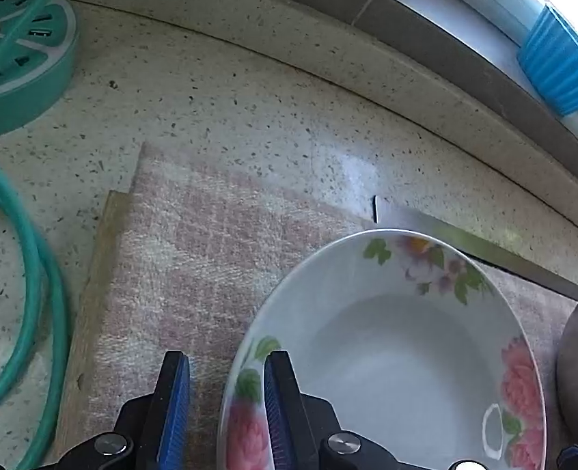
Out of the speckled stone countertop near column 235, row 102 and the blue ribbed silicone cup near column 559, row 61, closest to the camera is the speckled stone countertop.
Pixel column 426, row 372 sits 18.9 cm from the camera.
Pixel column 535, row 342 has a depth from the camera of 26.0 cm.
Of pixel column 392, row 135 and pixel column 16, row 383, the more remote from the camera is pixel column 392, row 135.
Between pixel column 225, row 254 and pixel column 130, row 361, the one lying at greater depth is pixel column 225, row 254.
The depth at pixel column 366, row 49 is 28.6 cm.
